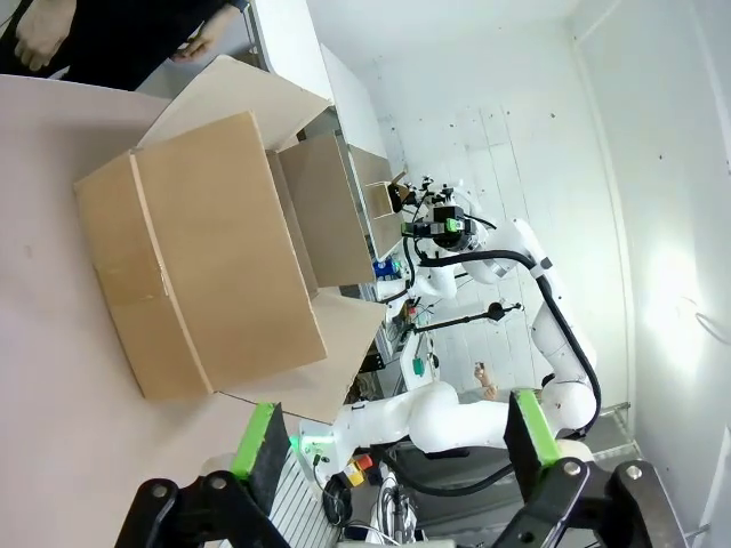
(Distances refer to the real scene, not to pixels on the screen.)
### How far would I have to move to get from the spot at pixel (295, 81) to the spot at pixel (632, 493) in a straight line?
1.24 m

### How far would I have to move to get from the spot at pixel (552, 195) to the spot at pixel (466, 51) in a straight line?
1.32 m

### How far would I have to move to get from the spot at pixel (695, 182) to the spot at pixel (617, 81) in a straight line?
0.97 m

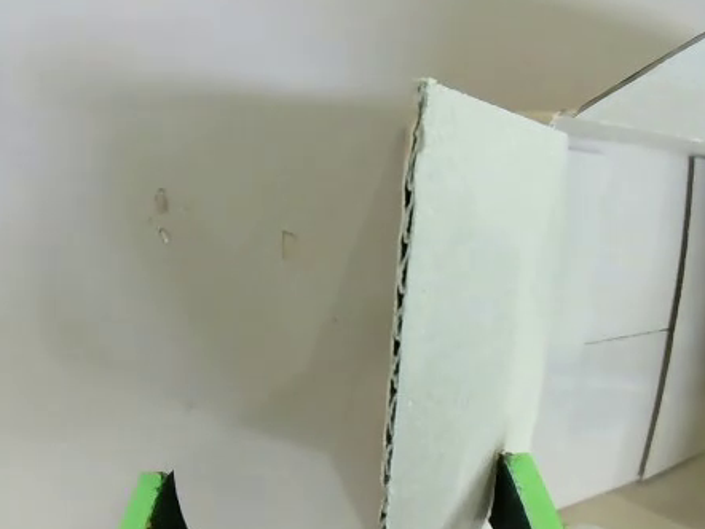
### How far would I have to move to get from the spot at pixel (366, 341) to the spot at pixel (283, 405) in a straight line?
0.05 m

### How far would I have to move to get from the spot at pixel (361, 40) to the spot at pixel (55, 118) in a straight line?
0.14 m

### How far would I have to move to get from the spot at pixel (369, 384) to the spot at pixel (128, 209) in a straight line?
0.14 m

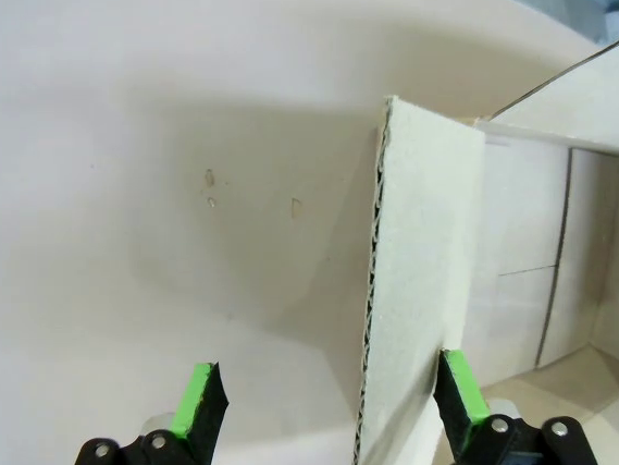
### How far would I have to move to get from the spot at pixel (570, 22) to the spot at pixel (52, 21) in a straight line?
1.88 m

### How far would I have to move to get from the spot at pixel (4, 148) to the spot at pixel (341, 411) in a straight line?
0.32 m

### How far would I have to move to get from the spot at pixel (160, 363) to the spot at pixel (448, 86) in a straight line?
0.29 m

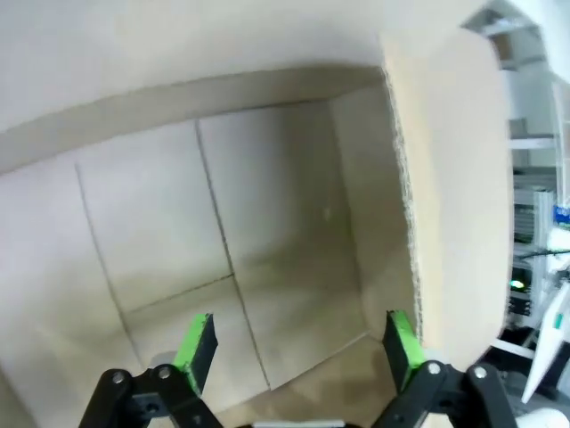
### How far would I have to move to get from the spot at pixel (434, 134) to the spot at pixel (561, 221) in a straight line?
1.35 m

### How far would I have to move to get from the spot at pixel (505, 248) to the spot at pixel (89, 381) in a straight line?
0.65 m

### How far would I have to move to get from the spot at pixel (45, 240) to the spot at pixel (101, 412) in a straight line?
0.17 m

